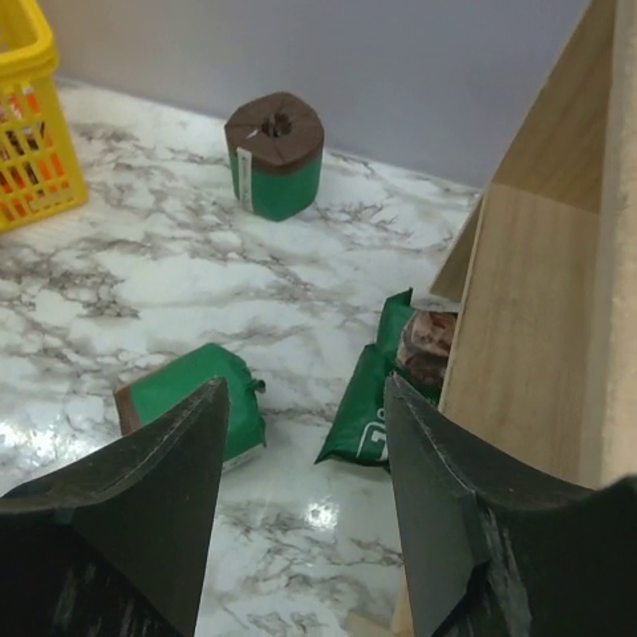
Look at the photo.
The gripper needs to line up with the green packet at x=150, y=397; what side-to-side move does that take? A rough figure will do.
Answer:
Left by 152 millimetres.
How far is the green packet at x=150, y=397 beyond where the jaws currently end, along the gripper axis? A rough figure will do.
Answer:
171 millimetres.
